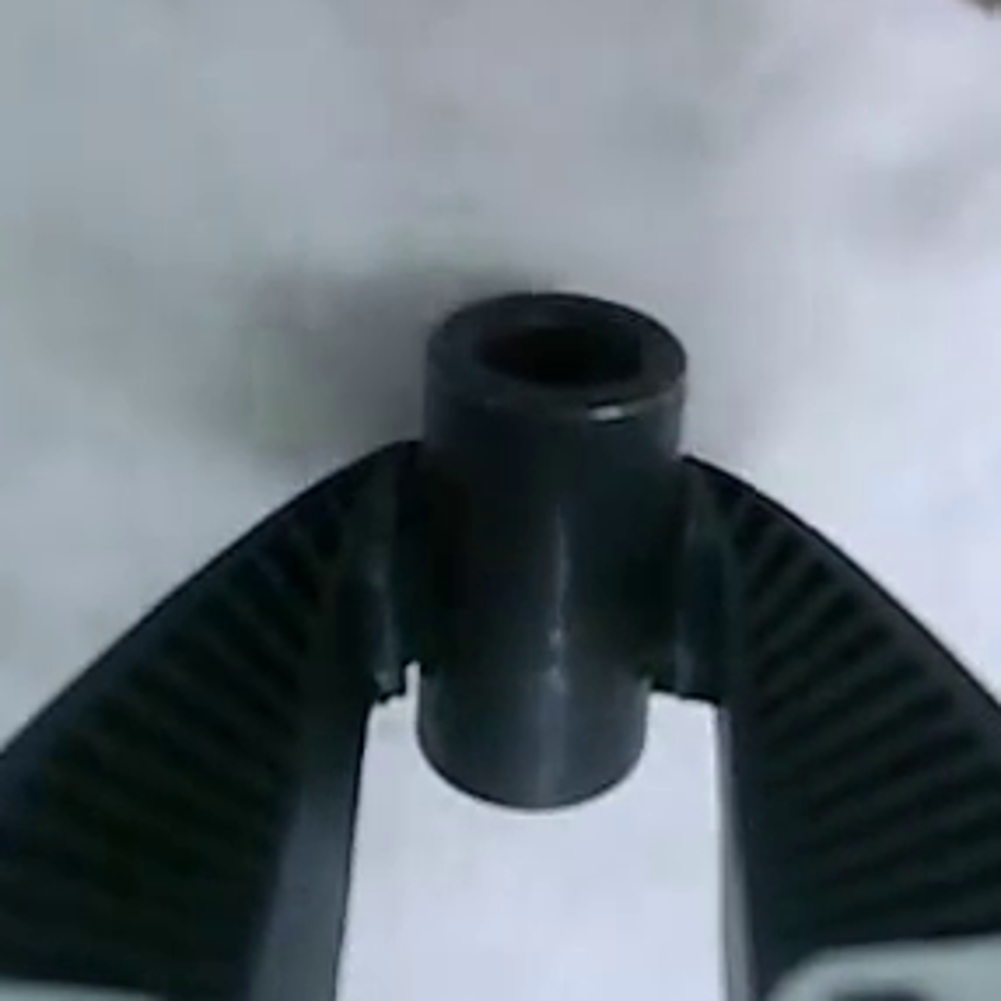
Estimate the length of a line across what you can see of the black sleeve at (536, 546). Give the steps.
Real size: about 4.1 cm
Endpoints: (515, 806), (558, 296)
Apparent size = sqrt((558 - 515)^2 + (806 - 296)^2) = 512 px
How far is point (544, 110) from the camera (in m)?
0.134
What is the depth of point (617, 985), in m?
0.162
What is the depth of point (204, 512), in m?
0.145
